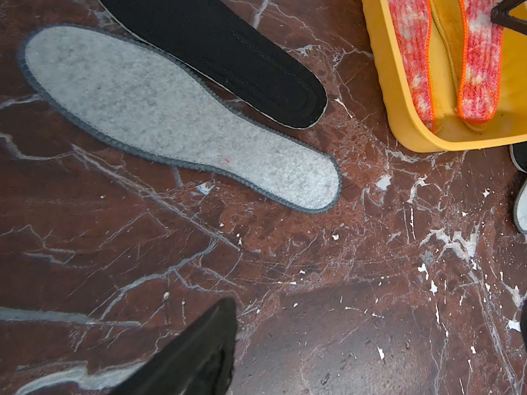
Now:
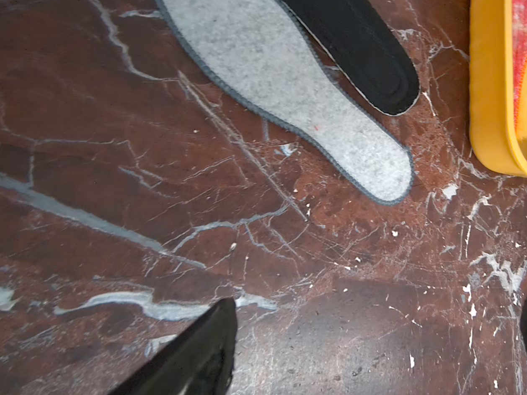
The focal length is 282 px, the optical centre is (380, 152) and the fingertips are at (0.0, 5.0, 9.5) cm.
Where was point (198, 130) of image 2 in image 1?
[104, 195]
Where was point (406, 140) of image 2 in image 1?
[328, 147]
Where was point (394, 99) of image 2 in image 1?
[305, 113]
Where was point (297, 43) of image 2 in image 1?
[191, 87]
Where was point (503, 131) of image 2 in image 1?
[408, 117]
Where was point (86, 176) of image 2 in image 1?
out of view
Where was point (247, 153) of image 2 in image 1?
[162, 202]
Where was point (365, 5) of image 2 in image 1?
[255, 35]
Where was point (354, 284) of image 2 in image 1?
[303, 297]
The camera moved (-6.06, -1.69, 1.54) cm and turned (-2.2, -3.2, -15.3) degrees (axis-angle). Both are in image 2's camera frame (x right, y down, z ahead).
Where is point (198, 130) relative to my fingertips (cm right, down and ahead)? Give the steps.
Same point in image 1: (104, 195)
Lens distortion: small
With the camera's turn undone = (104, 195) rotated by (2.2, 3.2, 15.3) degrees = (133, 114)
Parallax in x = 133 - 198 = -65 px
Pixels from centre = 133 - 380 = -247 px
Depth = (focal length × move right - pixels from centre × move ahead) / parallax = (282 × (-6.06) - (-247) × 1.54) / (-65) = (-1708.92 - (-380.38)) / (-65) = -1328.54 / (-65) = 20.4 cm
Right of the camera = (x - centre x) × depth / focal length = (198 - 380) × 20.4 / 282 = -13.2 cm
Down from the camera = (y - centre y) × depth / focal length = (130 - 152) × 20.4 / 282 = -1.6 cm
From the fingertips = (right, down, depth) - fingertips = (-13.2, -1.6, 20.4) - (0.0, 5.0, 9.5) = (-13.2, -6.6, 10.9) cm
Between the fingers? no
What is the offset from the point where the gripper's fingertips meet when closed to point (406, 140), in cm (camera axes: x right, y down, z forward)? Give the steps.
Same point in image 1: (328, 147)
Lens distortion: small
With the camera's turn undone = (328, 147) rotated by (2.2, 3.2, 15.3) degrees = (348, 125)
Parallax in x = 348 - 406 = -58 px
Pixels from centre = 348 - 380 = -32 px
Depth = (focal length × move right - pixels from centre × move ahead) / parallax = (282 × (-6.06) - (-32) × 1.54) / (-58) = (-1708.92 - (-49.28)) / (-58) = -1659.64 / (-58) = 28.6 cm
Right of the camera = (x - centre x) × depth / focal length = (406 - 380) × 28.6 / 282 = 2.6 cm
Down from the camera = (y - centre y) × depth / focal length = (140 - 152) × 28.6 / 282 = -1.2 cm
From the fingertips = (right, down, depth) - fingertips = (2.6, -1.2, 28.6) - (0.0, 5.0, 9.5) = (2.6, -6.2, 19.1) cm
Between the fingers? no
